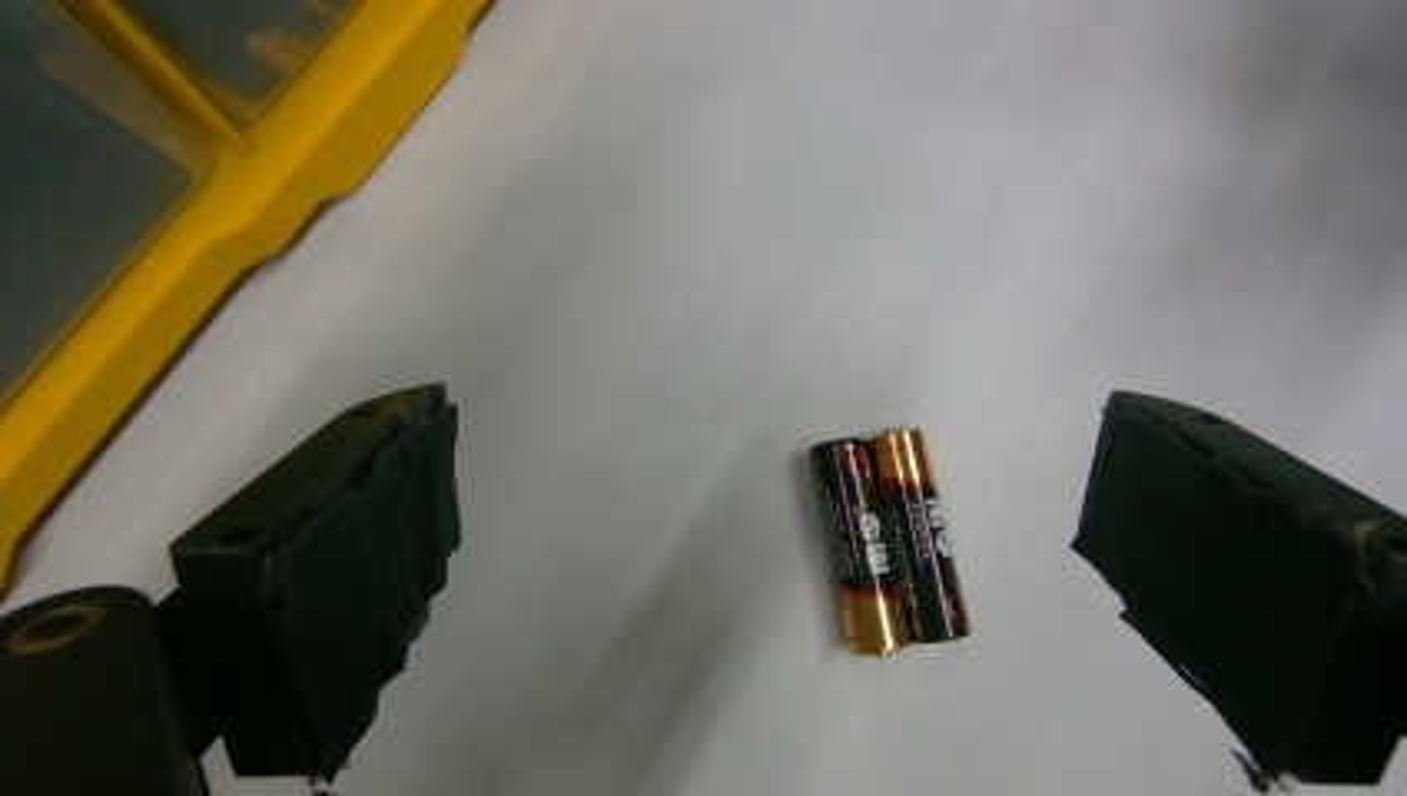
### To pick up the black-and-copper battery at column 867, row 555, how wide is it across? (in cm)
1.4 cm

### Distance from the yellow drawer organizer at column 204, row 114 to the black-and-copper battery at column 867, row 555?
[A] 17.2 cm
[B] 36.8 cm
[A] 17.2 cm

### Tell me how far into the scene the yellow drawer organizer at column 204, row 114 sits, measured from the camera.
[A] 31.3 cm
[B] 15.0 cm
[B] 15.0 cm

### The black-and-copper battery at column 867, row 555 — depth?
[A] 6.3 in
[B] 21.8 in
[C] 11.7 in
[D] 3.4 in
[A] 6.3 in

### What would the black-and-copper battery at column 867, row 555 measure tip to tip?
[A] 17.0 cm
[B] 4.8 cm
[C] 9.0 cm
[B] 4.8 cm

